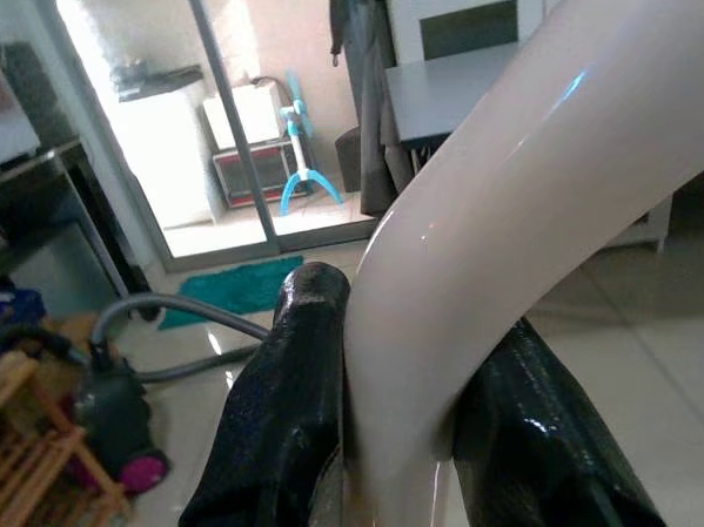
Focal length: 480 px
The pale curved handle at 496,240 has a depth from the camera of 6 cm.
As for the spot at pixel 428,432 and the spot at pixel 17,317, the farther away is the spot at pixel 17,317.
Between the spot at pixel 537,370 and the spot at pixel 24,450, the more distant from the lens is the spot at pixel 24,450.
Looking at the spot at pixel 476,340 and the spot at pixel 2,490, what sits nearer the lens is the spot at pixel 476,340.
